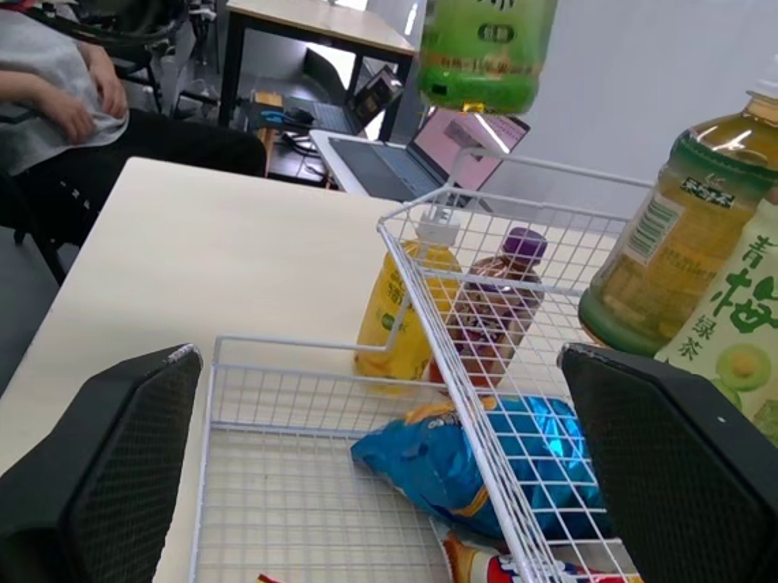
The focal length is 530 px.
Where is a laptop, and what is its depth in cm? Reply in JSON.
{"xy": [391, 172], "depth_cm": 122.4}
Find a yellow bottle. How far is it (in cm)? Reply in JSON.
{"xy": [410, 355], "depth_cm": 40.9}
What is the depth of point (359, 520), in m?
0.328
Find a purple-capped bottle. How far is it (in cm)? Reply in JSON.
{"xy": [492, 316], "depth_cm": 40.3}
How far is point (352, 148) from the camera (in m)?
1.308
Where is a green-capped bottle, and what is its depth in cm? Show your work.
Position in the image: (487, 27)
Endpoints: (422, 40), (546, 48)
Apparent size = √((546 − 422)² + (48 − 40)²) = 124 px
Real size ≈ 5.7 cm
Distance from the camera = focal length × real size / apparent size = 530 × 5.7 / 124 = 24.4 cm
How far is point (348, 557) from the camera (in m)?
0.306
